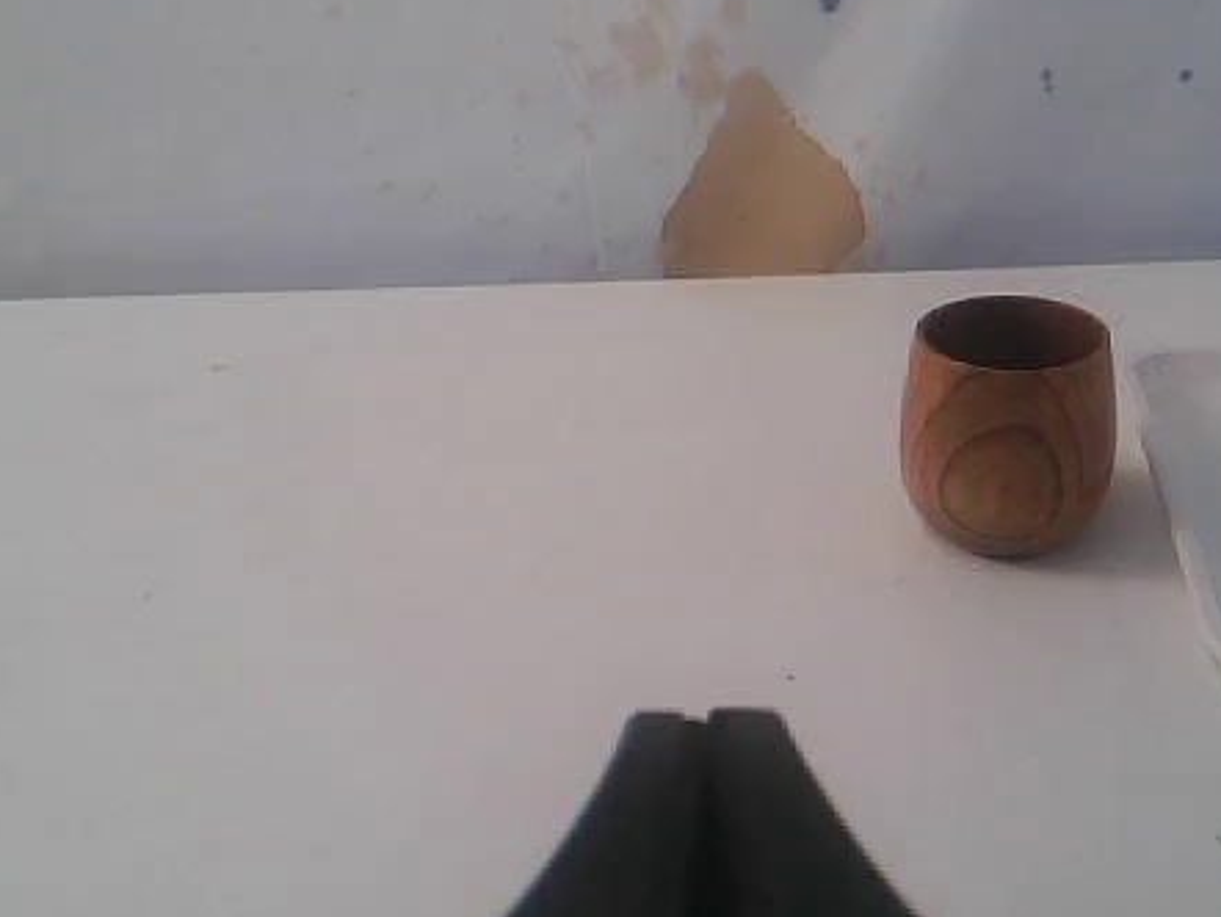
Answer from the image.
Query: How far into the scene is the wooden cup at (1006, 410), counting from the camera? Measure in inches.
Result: 15.2
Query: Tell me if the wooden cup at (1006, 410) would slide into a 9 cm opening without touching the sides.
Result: Yes.
